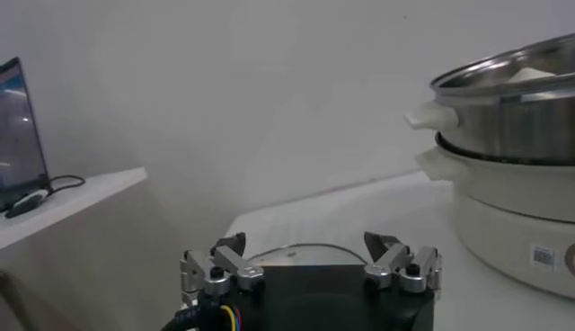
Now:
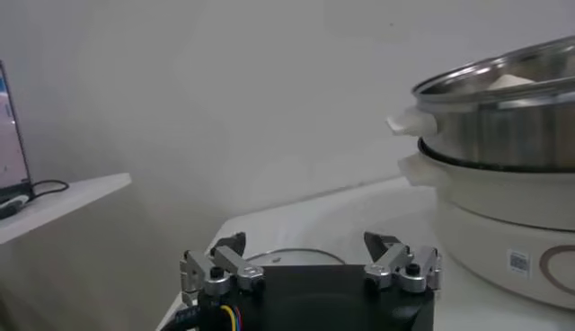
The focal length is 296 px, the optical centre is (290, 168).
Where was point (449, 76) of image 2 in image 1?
[469, 70]
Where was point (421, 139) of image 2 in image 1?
[439, 134]
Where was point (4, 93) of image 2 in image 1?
[22, 92]
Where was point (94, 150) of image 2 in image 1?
[108, 146]
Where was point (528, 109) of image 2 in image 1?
[553, 101]
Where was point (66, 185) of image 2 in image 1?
[82, 180]
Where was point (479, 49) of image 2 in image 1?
[495, 42]
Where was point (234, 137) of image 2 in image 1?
[245, 133]
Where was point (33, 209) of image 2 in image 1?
[52, 203]
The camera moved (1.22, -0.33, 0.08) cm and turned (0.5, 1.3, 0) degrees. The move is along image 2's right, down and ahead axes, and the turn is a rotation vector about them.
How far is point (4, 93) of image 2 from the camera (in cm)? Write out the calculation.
Same point in image 1: (22, 92)
Lens distortion: small
Without the rotation = (22, 92) rotated by (-0.5, -1.3, 0) degrees = (10, 93)
Disparity in x = 10 - 4 = 6 px, too small to triangulate
Depth ≈ 54.9 cm
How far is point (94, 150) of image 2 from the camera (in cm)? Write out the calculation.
Same point in image 1: (108, 146)
Lens distortion: small
Without the rotation = (108, 146) rotated by (-0.5, -1.3, 0) degrees = (99, 148)
Disparity in x = 99 - 94 = 5 px, too small to triangulate
Depth ≈ 73.9 cm
